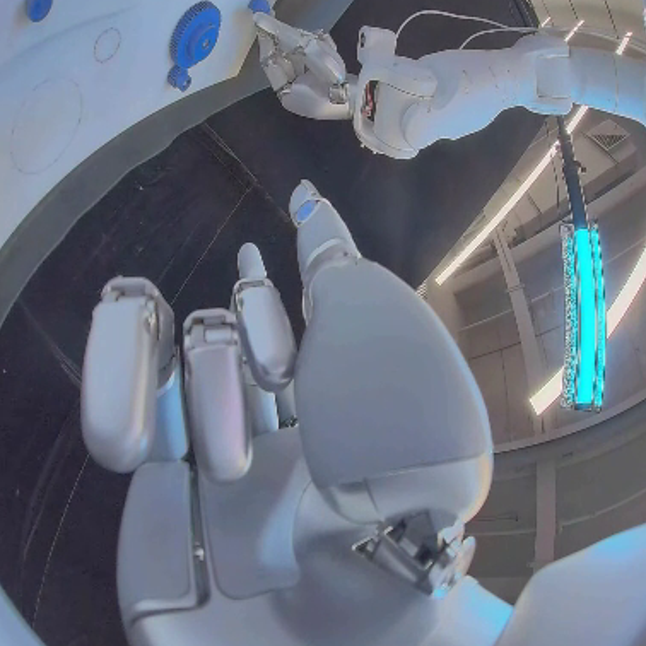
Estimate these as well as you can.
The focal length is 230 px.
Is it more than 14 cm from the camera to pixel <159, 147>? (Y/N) Y
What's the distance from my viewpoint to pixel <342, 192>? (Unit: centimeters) 95.9 cm
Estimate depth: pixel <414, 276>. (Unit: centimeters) 138.7 cm
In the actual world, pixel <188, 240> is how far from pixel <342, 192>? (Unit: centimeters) 66.4 cm
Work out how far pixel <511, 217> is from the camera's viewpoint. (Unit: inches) 94.8 in
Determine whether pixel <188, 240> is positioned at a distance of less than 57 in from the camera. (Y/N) Y
